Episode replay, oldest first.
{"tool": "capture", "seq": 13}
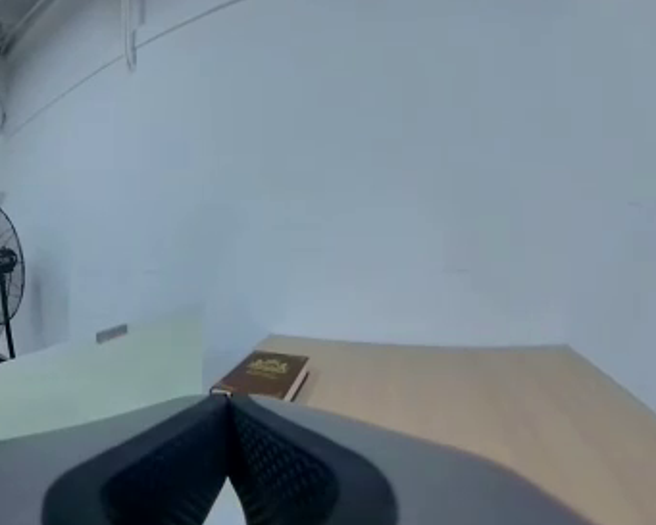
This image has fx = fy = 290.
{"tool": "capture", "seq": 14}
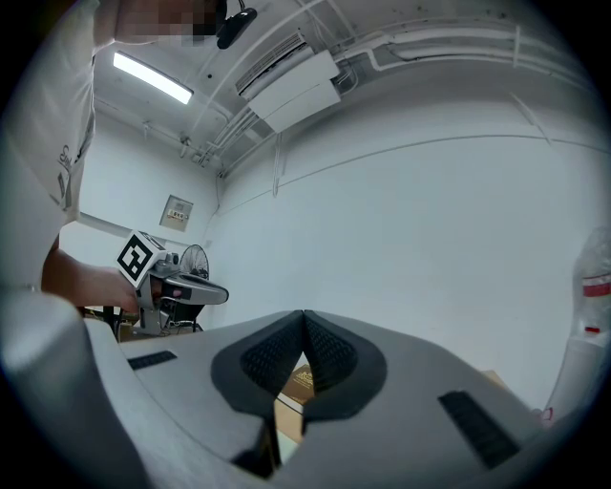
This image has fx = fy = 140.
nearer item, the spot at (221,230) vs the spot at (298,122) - the spot at (298,122)
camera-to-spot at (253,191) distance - 1.805 m
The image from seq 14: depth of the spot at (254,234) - 1.527 m
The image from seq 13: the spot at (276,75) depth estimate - 0.953 m
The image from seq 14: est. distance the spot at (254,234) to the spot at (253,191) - 0.667 m
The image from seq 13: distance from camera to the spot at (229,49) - 0.968 m
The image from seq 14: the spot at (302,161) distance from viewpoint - 1.414 m
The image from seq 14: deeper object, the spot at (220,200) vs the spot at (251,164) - the spot at (220,200)
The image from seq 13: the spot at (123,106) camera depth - 1.069 m
